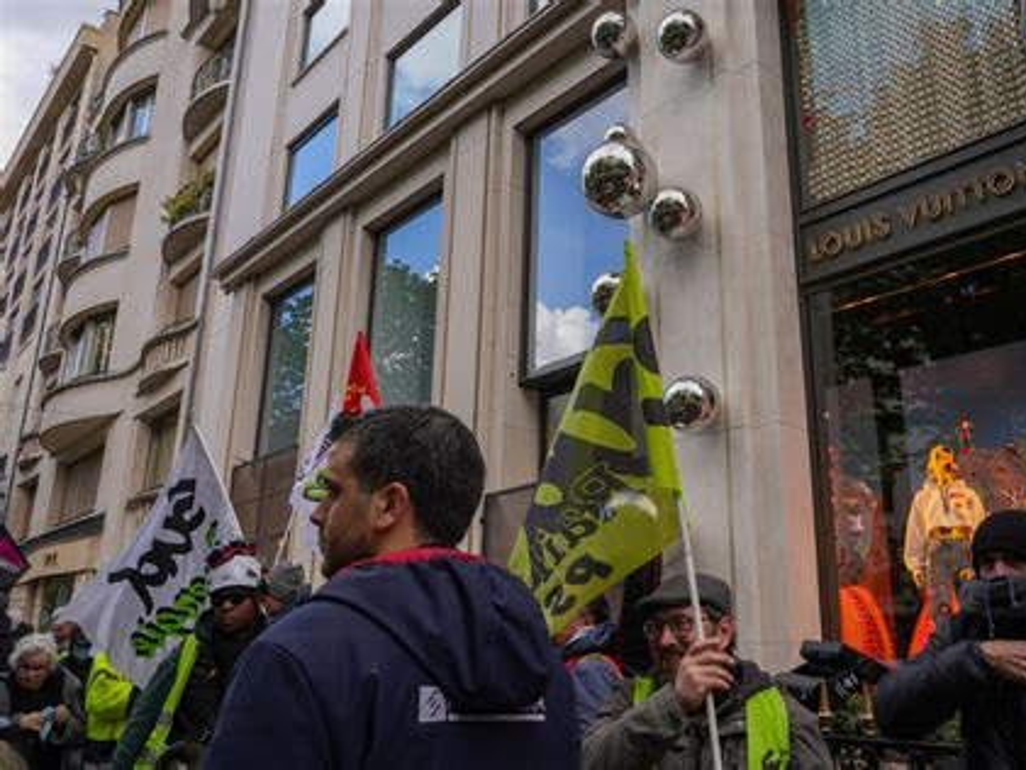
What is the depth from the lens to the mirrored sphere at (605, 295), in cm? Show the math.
Edges: (617, 271), (597, 314)
Actual size across the view ≈ 35.2 cm
Apparent size = sqrt((617 - 597)^2 + (314 - 271)^2) = 47 px
Focal length ≈ 930 px
Distance from the camera = focal length * actual size / apparent size = 930 * 35.2 / 47 = 696.5 cm
